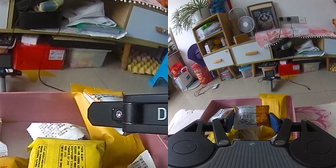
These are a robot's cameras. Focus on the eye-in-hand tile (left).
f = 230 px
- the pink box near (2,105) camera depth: 25.9 centimetres
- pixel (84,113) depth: 27.6 centimetres
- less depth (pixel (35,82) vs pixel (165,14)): pixel (35,82)
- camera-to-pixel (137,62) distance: 135.3 centimetres
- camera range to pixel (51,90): 95.1 centimetres
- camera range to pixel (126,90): 112.2 centimetres
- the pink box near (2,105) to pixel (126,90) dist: 91.5 centimetres
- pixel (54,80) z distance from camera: 102.6 centimetres
